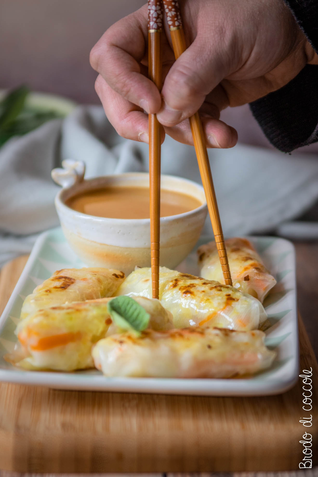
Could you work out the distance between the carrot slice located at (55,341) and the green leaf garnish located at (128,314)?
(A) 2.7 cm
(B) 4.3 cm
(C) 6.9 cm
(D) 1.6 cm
(B)

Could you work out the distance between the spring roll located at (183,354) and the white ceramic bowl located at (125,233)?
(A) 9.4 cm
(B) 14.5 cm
(B)

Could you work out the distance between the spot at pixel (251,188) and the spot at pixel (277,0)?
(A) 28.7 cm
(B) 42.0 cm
(A)

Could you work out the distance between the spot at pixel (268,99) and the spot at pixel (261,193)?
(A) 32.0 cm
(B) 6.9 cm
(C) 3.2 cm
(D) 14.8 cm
(D)

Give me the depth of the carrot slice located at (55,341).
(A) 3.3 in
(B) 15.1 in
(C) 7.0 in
(B)

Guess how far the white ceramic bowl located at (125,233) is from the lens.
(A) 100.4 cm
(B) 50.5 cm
(B)

